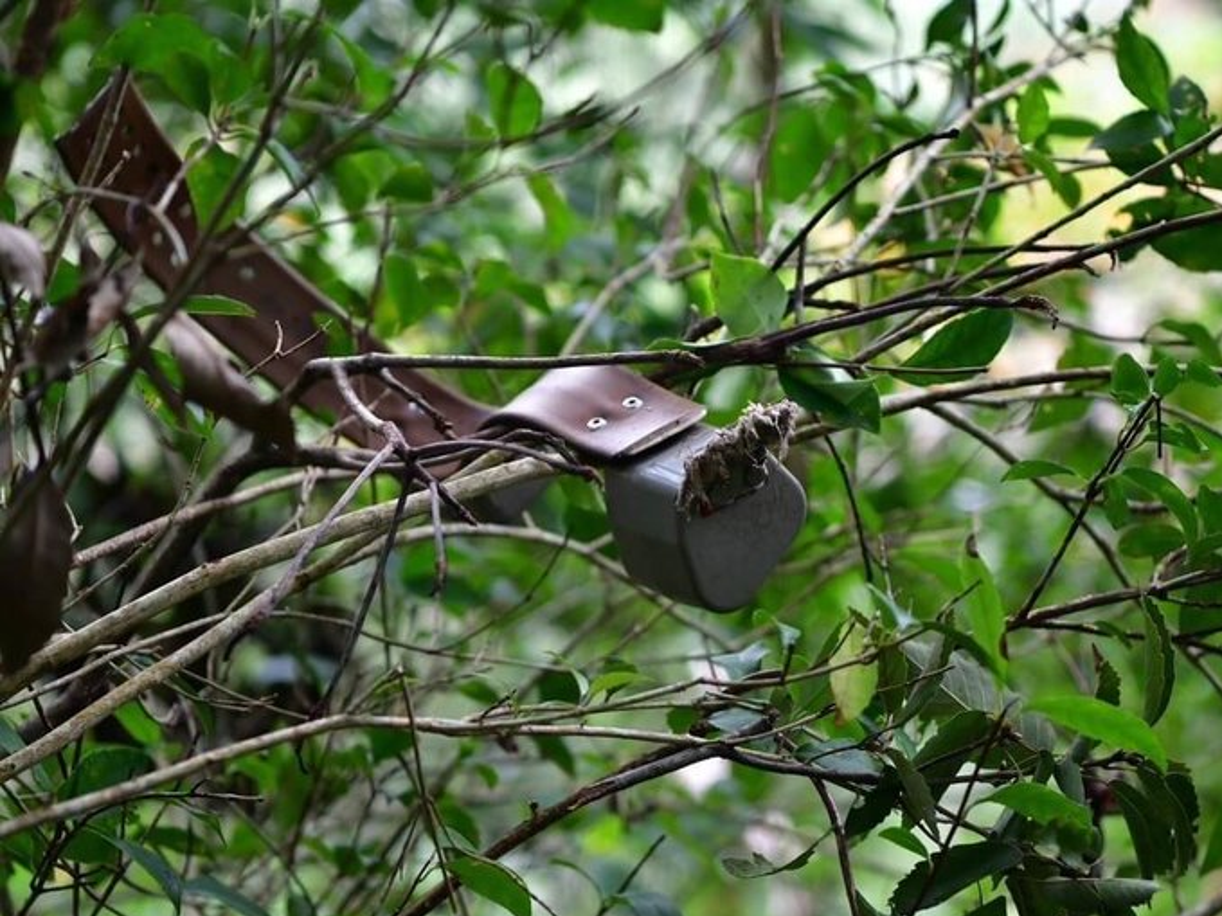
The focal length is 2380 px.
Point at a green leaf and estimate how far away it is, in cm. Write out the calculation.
Position in the image: (177, 58)
Edge pixels: (114, 33), (247, 89)
Span in the image = sqrt((247 - 114)**2 + (89 - 33)**2) = 144 px
Physical span ~ 5.8 cm
Depth = focal length * physical span / span in the image = 2380 * 5.8 / 144 = 95.9 cm
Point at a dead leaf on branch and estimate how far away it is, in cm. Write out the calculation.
Position in the image: (224, 384)
Edge pixels: (166, 328), (288, 447)
Span in the image = sqrt((288 - 166)**2 + (447 - 328)**2) = 170 px
Physical span ~ 5.1 cm
Depth = focal length * physical span / span in the image = 2380 * 5.1 / 170 = 71.4 cm
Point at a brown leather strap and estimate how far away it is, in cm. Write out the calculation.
Position in the image: (305, 308)
Edge pixels: (62, 157), (634, 454)
Span in the image = sqrt((634 - 62)**2 + (454 - 157)**2) = 645 px
Physical span ~ 27.3 cm
Depth = focal length * physical span / span in the image = 2380 * 27.3 / 645 = 100.7 cm
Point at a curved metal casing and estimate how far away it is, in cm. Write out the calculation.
Position in the image: (700, 540)
Edge pixels: (605, 502), (787, 549)
Span in the image = sqrt((787 - 605)**2 + (549 - 502)**2) = 188 px
Physical span ~ 6.6 cm
Depth = focal length * physical span / span in the image = 2380 * 6.6 / 188 = 83.6 cm
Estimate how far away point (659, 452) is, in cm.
83.7
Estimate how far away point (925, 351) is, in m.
0.877
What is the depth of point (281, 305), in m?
1.069
